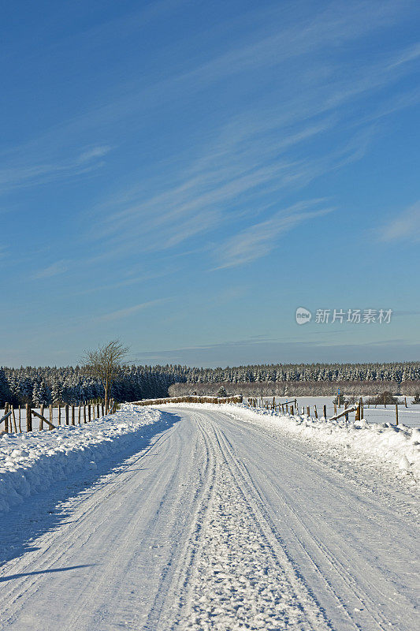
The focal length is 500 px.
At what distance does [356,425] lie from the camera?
23.0 metres

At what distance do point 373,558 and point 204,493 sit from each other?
14.0 ft

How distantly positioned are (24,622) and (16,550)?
7.43ft

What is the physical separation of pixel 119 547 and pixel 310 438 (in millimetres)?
17019

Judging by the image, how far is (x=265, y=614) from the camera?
166 inches

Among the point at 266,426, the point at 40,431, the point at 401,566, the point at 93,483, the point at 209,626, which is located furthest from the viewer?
the point at 266,426

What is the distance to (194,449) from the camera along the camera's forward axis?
1686 cm

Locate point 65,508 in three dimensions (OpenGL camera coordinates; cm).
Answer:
(-247, -330, -852)

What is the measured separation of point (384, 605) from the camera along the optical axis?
4.49m

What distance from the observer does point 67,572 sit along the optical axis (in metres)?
5.38

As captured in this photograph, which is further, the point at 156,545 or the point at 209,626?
the point at 156,545

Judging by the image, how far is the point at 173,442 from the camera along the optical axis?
776 inches

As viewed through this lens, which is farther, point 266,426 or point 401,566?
point 266,426

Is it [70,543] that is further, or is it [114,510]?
[114,510]

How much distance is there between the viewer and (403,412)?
5725 centimetres

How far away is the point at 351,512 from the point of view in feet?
25.8

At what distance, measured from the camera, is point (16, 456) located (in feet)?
41.0

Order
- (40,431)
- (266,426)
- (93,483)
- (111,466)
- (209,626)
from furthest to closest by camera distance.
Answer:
1. (266,426)
2. (40,431)
3. (111,466)
4. (93,483)
5. (209,626)

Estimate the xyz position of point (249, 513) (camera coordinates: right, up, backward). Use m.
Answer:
(0.61, -3.08, -7.75)

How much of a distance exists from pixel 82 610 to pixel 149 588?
2.30ft

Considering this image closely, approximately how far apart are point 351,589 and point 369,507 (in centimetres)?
363

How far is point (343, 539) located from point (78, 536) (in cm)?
354

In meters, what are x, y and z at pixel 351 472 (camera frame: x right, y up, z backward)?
(3.35, -3.74, -11.84)
